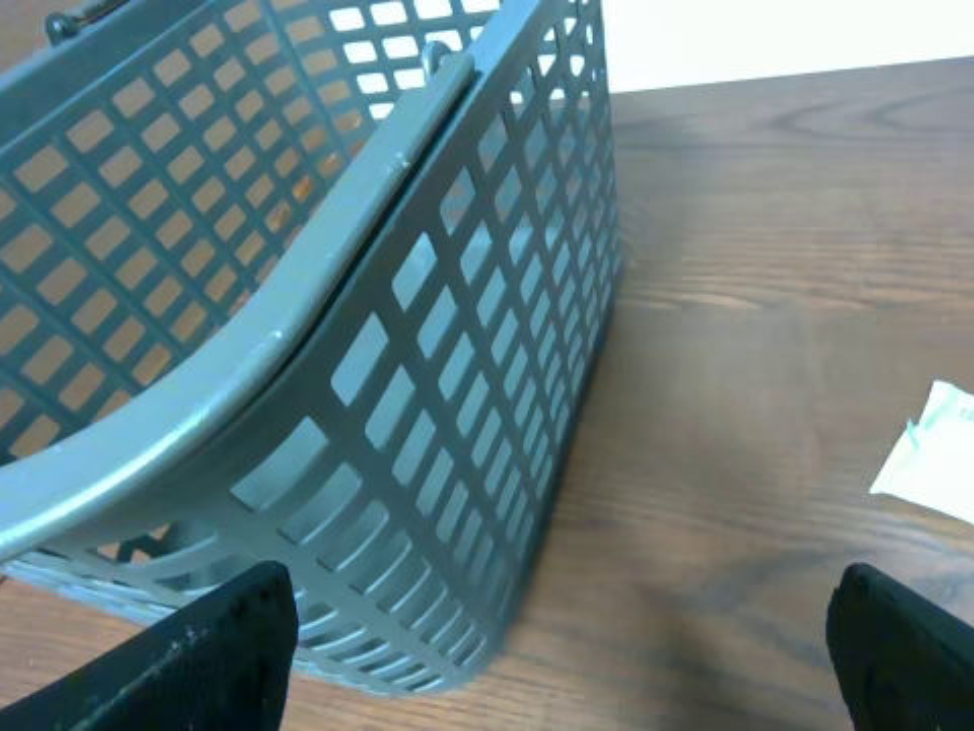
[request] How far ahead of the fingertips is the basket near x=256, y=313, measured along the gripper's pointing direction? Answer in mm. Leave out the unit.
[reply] 54
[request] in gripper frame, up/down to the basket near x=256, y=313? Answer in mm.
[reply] up by 23
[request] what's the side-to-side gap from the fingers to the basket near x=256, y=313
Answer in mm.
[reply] left by 60
